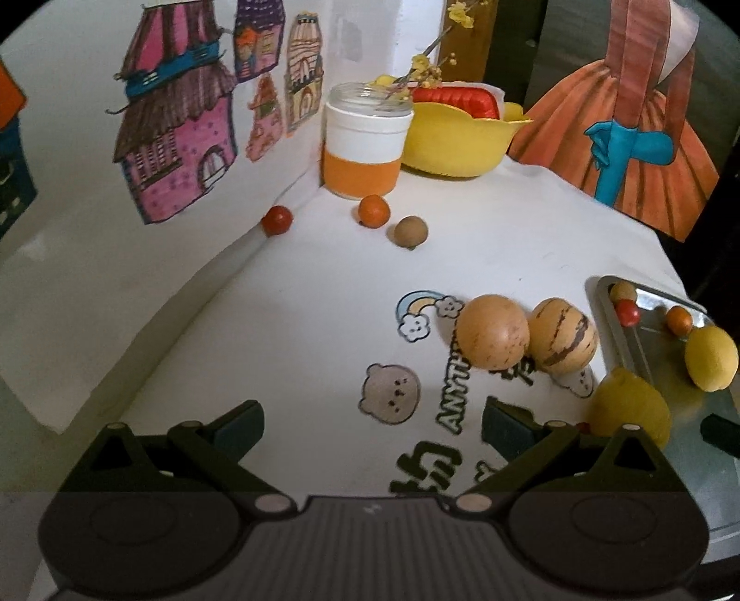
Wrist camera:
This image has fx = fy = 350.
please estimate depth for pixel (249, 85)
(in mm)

157 mm

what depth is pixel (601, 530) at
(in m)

0.041 m

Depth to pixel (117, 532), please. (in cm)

3.9 cm

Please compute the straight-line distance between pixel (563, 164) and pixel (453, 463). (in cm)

78.4 cm

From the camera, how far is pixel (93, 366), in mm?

114 mm

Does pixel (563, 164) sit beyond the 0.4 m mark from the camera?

yep

